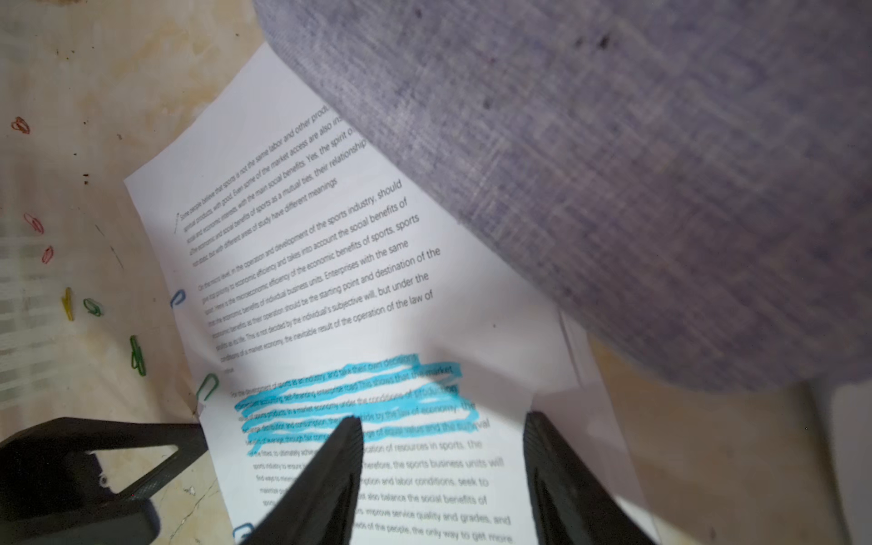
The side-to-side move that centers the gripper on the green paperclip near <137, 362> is 22.0 cm to the left.
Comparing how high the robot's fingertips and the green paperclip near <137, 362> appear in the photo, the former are lower.
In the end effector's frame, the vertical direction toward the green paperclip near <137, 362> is down.
